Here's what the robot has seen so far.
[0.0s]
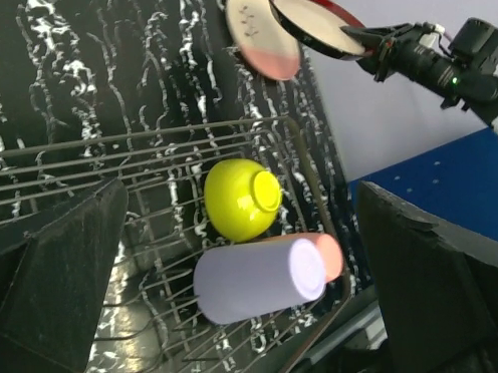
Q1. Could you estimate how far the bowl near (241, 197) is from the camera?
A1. 0.476 m, roughly.

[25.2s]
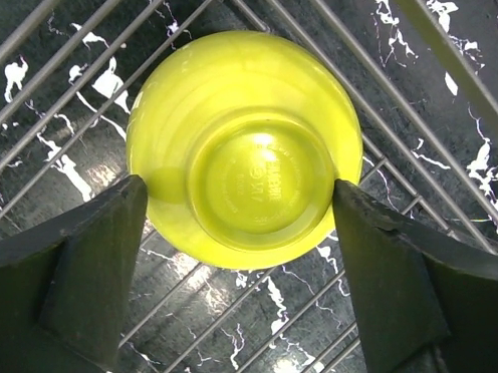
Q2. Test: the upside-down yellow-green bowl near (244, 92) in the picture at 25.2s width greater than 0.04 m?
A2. yes

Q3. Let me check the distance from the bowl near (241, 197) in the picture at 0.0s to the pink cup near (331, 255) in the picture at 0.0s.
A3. Approximately 0.128 m.

